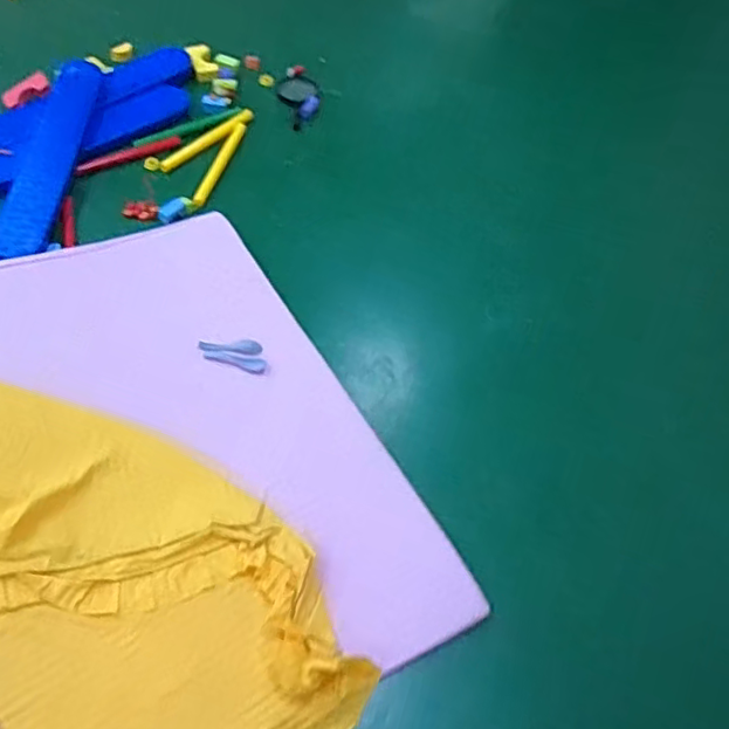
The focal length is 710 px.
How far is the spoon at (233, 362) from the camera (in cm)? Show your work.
Edge pixels: (204, 359), (267, 364)
True size parallel to the image plane ≈ 15.4 cm
Size in pixels = √((267 − 204)² + (364 − 359)²) = 63 px
Distance = focal length × true size ÷ size in pixels = 710 × 15.4 ÷ 63 = 173.6 cm
